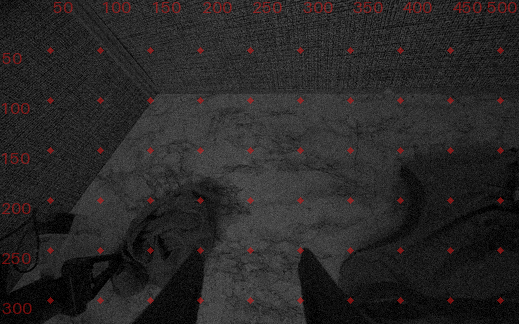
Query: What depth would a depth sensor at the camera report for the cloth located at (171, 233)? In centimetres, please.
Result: 33.1 centimetres
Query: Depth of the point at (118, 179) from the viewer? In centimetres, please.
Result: 53.9 centimetres
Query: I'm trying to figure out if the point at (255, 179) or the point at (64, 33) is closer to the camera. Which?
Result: the point at (255, 179)
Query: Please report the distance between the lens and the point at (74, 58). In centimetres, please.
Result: 55.5 centimetres
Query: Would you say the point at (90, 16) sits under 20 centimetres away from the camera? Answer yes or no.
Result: no
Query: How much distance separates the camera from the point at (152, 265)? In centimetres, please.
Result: 32.4 centimetres
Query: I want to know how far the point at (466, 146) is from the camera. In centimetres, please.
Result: 30.1 centimetres
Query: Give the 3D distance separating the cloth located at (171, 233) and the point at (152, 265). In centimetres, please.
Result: 6.2 centimetres
